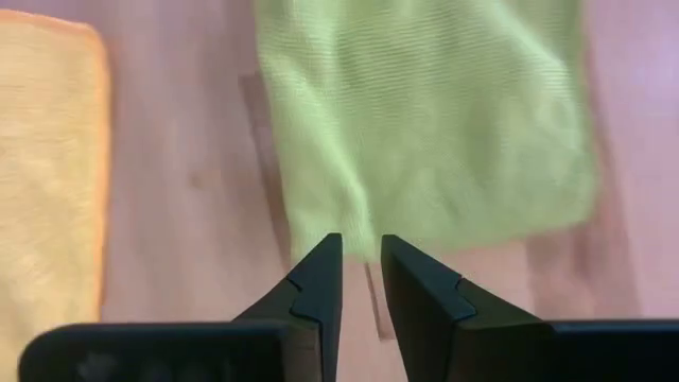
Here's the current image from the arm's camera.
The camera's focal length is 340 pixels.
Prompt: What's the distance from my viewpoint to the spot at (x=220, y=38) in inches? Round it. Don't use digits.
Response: Seven inches.

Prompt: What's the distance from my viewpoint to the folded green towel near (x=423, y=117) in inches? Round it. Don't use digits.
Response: Six inches.

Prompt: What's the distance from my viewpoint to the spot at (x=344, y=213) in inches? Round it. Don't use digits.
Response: Six inches.

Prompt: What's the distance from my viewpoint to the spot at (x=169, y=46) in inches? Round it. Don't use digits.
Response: Seven inches.

